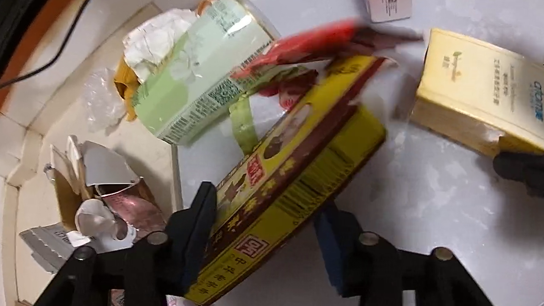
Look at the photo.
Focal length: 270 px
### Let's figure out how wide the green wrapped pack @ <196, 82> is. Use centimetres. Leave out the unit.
5.0

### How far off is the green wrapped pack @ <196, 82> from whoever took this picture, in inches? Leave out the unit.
6.3

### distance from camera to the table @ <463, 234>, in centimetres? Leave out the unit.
10.3

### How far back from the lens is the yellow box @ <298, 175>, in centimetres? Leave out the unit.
9.1

